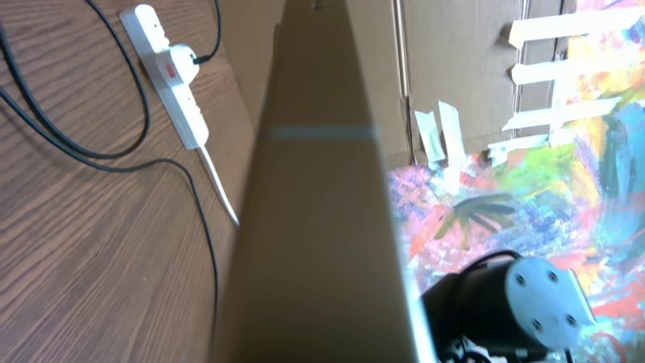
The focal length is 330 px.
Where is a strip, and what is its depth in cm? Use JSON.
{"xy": [547, 116], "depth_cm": 97.2}
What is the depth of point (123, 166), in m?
0.368
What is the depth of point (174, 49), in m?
0.438
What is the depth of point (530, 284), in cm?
20.7
